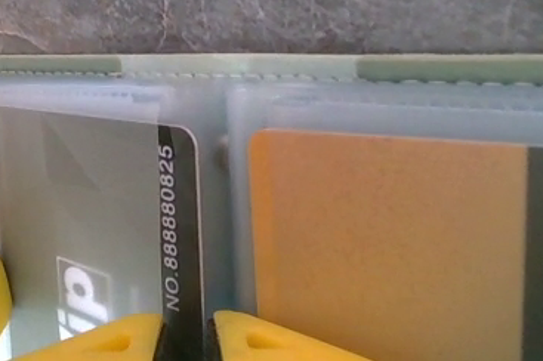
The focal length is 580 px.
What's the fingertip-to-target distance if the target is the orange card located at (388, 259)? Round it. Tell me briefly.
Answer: Measured from the fingertips, the orange card located at (388, 259) is 4 cm away.
